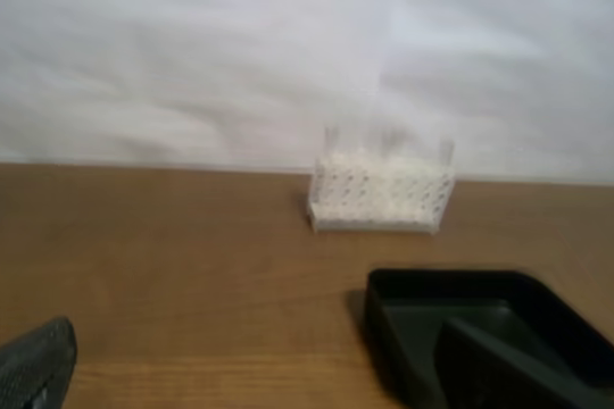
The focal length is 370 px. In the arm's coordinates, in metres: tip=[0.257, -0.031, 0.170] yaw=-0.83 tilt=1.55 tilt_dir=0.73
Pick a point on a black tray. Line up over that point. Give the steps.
Black tray: at (502, 301)
Spot straight below the gripper: below the picture
Error right in the picture ≈ 0.271 m
Error up in the picture ≈ 0.228 m
Picture right, in the arm's axes = (cos(yaw), sin(yaw)) = (cos(-0.83), sin(-0.83)) = (0.675, -0.738)
Picture up, in the arm's axes = (-sin(yaw), cos(yaw)) = (0.738, 0.675)
Move = error right * picture right + error up * picture up = 0.271 * (0.675, -0.738) + 0.228 * (0.738, 0.675) = (0.351, -0.046) m
Target = tip + move = (0.257, -0.031) + (0.351, -0.046) = (0.608, -0.077) m
Distance to move = sqrt(0.351^2 + (-0.046)^2) = 0.354 m
Lined up before the move (within 0.02 m)? 0.354 >= 0.02, so no
